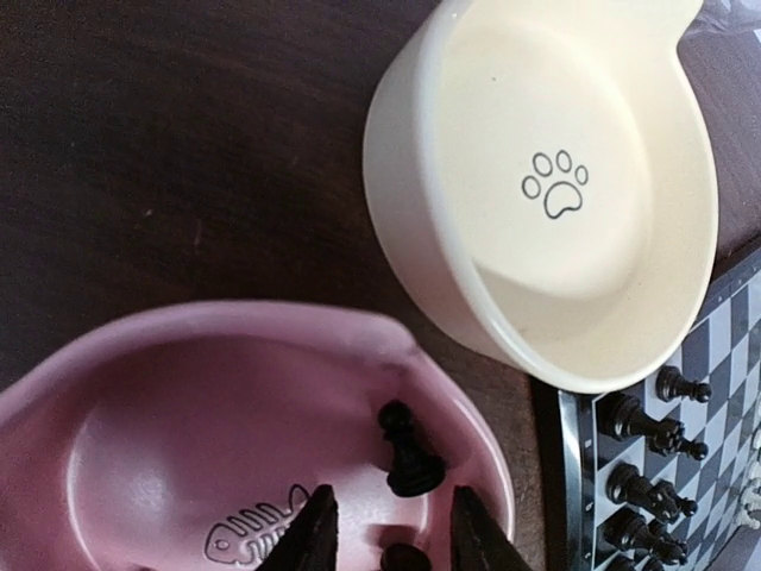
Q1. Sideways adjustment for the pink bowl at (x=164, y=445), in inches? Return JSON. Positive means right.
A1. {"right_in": -2.2}

